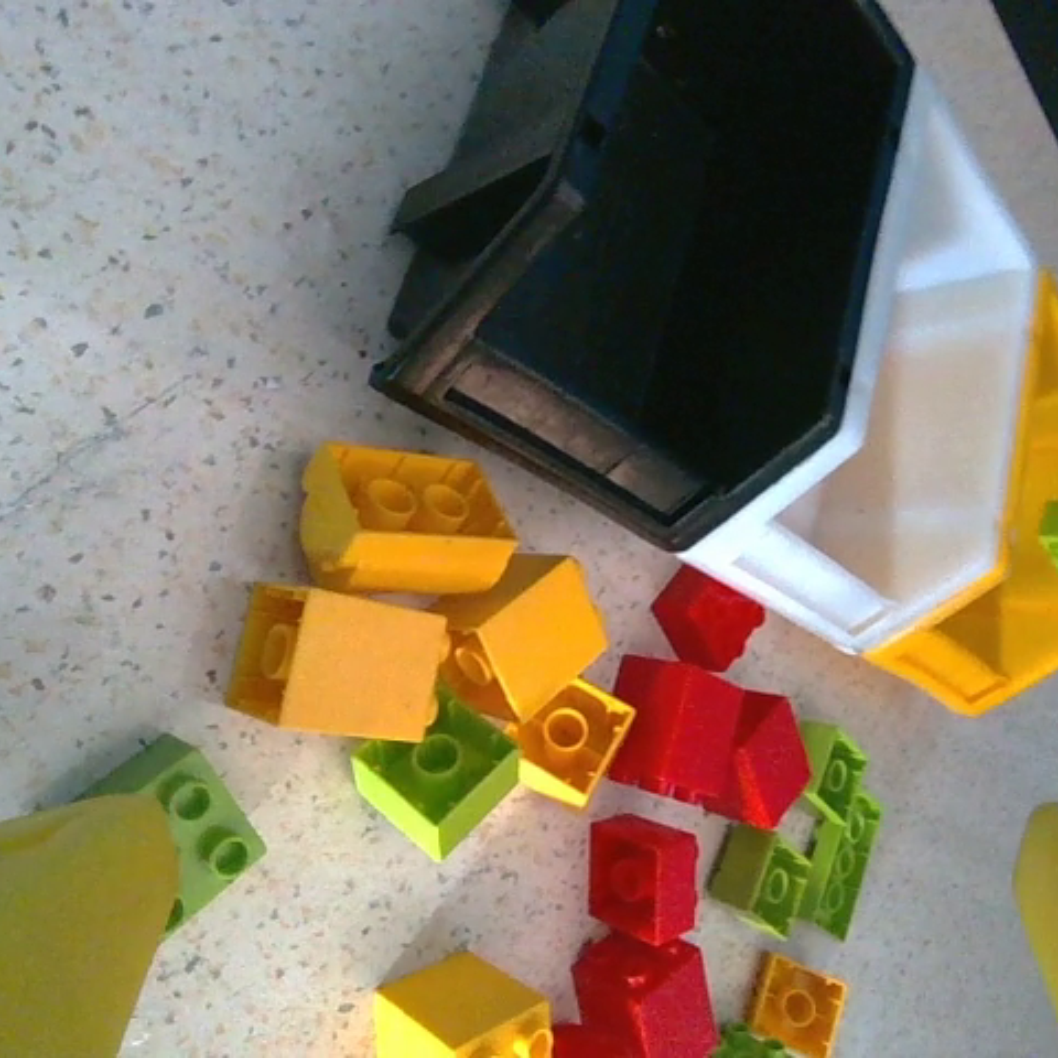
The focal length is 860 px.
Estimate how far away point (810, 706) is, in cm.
38.5
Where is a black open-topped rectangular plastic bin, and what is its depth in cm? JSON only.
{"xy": [631, 303], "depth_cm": 30.2}
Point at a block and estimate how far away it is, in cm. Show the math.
Pixel: (331, 662)
Edge pixels: (239, 645), (433, 686)
Size in pixels = sqrt((433 - 239)**2 + (686 - 645)**2) = 198 px
Physical size ~ 4.8 cm
Distance from the camera = focal length * physical size / size in pixels = 860 * 4.8 / 198 = 20.8 cm
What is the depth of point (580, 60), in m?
0.195
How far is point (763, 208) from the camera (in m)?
0.300
